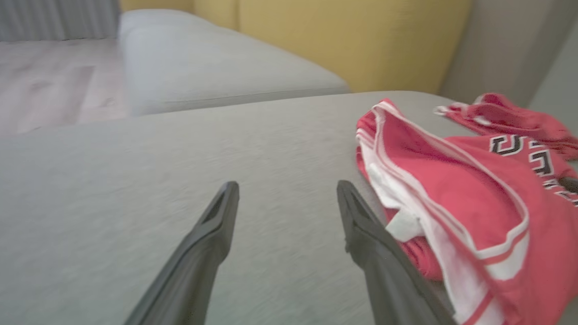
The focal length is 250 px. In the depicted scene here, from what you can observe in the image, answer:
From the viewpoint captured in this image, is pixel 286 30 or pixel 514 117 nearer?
pixel 514 117

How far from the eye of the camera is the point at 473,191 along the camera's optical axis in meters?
0.168

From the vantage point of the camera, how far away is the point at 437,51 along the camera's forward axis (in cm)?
72.7

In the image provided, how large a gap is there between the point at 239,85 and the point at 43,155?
39.9 cm

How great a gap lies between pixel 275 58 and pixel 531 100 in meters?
0.796

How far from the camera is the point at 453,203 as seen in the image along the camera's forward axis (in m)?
0.163

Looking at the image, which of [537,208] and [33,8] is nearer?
[537,208]

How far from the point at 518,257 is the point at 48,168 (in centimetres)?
34.4

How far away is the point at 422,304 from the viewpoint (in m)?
0.058

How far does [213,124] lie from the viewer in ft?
0.973

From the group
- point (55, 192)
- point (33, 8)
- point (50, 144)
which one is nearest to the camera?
point (55, 192)

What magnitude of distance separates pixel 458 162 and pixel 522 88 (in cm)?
75.3

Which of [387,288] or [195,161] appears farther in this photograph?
[195,161]

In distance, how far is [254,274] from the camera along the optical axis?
5.66 inches

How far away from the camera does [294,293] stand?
138 mm

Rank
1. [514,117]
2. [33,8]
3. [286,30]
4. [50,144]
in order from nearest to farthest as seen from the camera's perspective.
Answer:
[50,144] → [514,117] → [286,30] → [33,8]

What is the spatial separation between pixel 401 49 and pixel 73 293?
77.8 cm

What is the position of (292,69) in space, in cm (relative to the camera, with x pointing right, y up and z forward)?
(0.9, 24.6, 66.7)

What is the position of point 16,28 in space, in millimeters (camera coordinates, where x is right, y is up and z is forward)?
(-2747, 1364, 2328)

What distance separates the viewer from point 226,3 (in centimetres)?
159.0

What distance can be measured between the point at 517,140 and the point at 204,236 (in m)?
0.319

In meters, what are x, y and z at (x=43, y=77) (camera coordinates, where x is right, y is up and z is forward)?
(-1.559, 0.545, 1.509)

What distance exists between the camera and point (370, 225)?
0.082 m
